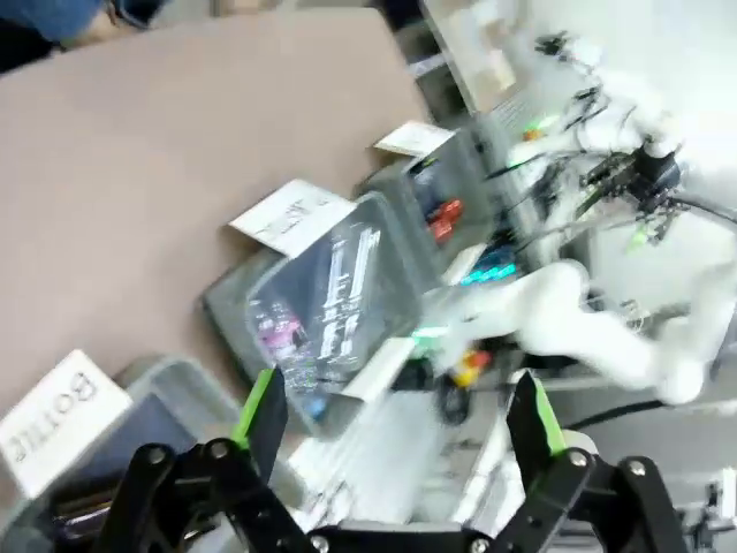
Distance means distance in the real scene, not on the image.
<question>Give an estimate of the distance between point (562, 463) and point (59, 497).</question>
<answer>About 0.408 m apart.</answer>
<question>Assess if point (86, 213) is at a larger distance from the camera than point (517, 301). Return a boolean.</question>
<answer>False</answer>
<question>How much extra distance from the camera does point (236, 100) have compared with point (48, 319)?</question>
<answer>Point (236, 100) is 0.171 m farther back.</answer>
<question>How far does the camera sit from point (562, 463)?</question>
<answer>Looks like 0.088 m.</answer>
